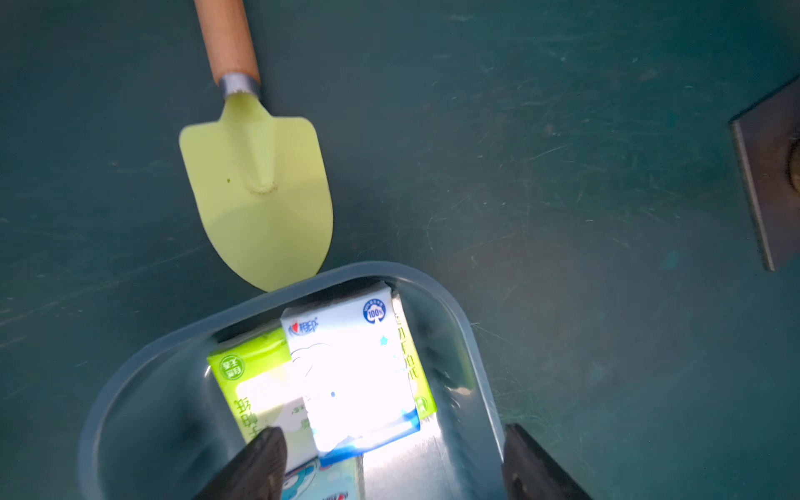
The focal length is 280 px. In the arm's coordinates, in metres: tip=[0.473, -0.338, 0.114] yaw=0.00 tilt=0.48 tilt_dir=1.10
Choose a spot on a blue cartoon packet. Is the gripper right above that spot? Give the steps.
Blue cartoon packet: pixel (348, 365)
Spot straight below the gripper: (375, 375)
Error right in the picture ≈ -0.013 m
Error up in the picture ≈ 0.006 m
Picture right, in the arm's axes = (cos(yaw), sin(yaw)) = (cos(0.00), sin(0.00)) = (1.000, 0.000)
Picture up, in the arm's axes = (-sin(yaw), cos(yaw)) = (0.000, 1.000)
Move = error right × picture right + error up × picture up = -0.013 × (1.000, 0.000) + 0.006 × (0.000, 1.000) = (-0.013, 0.006) m
Goal = tip + move = (0.473, -0.338) + (-0.013, 0.006) = (0.460, -0.332) m
Length of the move = √((-0.013)² + 0.006²) = 0.014 m
Lined up (within 0.02 m)? 0.014 < 0.02, so yes
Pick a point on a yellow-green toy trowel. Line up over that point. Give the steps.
Yellow-green toy trowel: pixel (251, 155)
Spot straight below the gripper: (375, 375)
Error right in the picture ≈ -0.061 m
Error up in the picture ≈ 0.105 m
Picture right, in the arm's axes = (cos(yaw), sin(yaw)) = (cos(0.00), sin(0.00)) = (1.000, 0.000)
Picture up, in the arm's axes = (-sin(yaw), cos(yaw)) = (0.000, 1.000)
Move = error right × picture right + error up × picture up = -0.061 × (1.000, 0.000) + 0.105 × (0.000, 1.000) = (-0.061, 0.105) m
Goal = tip + move = (0.473, -0.338) + (-0.061, 0.105) = (0.412, -0.233) m
Length of the move = √((-0.061)² + 0.105²) = 0.121 m
Lined up to begin with (within 0.02 m)? 0.121 ≥ 0.02, so no
